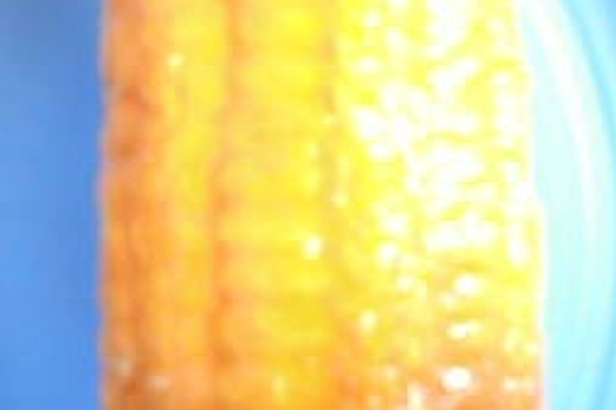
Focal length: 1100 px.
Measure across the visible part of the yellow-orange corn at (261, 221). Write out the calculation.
Actual size: about 4.0 cm
Opposite edges: (105, 227), (537, 212)
Apparent size = sqrt((537 - 105)^2 + (227 - 212)^2) = 432 px
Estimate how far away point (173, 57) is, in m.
0.097
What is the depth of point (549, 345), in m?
0.302
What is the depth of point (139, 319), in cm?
9.8
